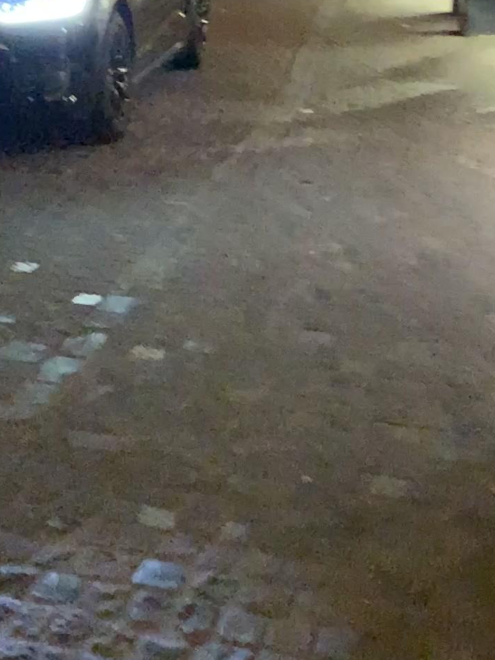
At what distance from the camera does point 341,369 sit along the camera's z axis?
11.2ft

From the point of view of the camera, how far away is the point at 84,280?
4078mm

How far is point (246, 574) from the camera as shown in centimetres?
239

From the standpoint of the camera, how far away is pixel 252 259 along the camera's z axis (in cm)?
440

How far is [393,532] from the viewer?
8.41ft

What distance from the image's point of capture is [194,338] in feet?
11.9

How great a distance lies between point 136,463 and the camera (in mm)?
2825

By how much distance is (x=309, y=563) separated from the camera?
2.44 m

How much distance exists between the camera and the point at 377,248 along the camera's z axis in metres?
4.58
